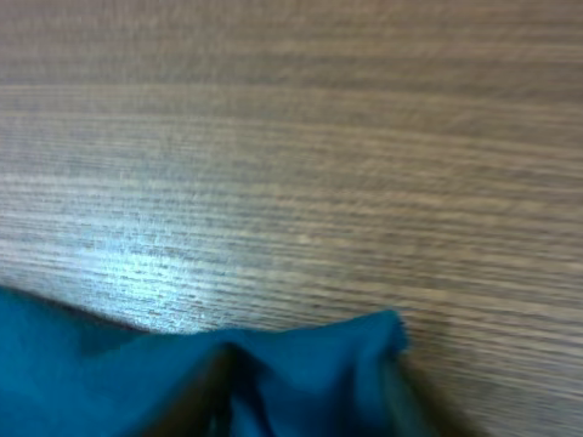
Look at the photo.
the spot at <533, 80>-the spot at <277, 91> closer to camera = spot at <533, 80>
the spot at <423, 299>-the spot at <207, 419> closer to camera = spot at <207, 419>
the spot at <306, 365>-the spot at <64, 350> closer to camera = spot at <306, 365>
the spot at <476, 130> distance from viewpoint (cm) = 11.3
